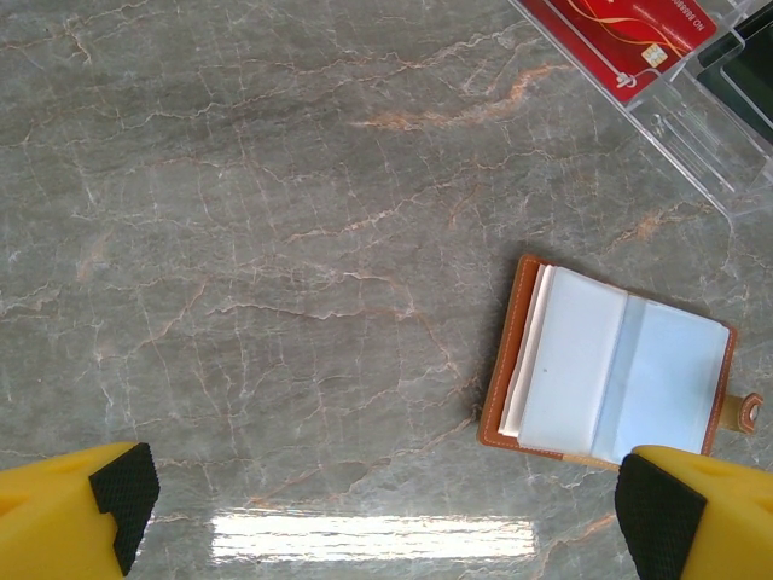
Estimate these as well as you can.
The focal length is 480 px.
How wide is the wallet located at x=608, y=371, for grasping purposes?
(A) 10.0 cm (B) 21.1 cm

A

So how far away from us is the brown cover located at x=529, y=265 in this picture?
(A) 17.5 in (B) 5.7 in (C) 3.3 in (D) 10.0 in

D

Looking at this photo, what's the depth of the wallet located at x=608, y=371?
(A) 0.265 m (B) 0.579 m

A

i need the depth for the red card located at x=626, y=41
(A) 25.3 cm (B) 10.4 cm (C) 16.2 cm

A

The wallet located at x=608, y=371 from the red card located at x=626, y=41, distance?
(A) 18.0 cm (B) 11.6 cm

A

